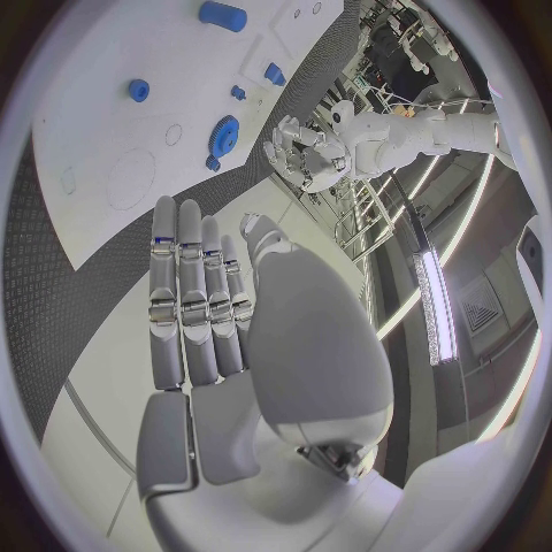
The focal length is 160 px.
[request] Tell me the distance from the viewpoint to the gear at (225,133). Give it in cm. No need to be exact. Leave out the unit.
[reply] 19
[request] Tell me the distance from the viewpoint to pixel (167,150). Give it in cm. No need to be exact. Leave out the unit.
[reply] 14
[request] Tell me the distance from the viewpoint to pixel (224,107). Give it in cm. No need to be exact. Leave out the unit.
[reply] 16
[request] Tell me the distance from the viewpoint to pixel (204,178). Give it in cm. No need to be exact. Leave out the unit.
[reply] 25
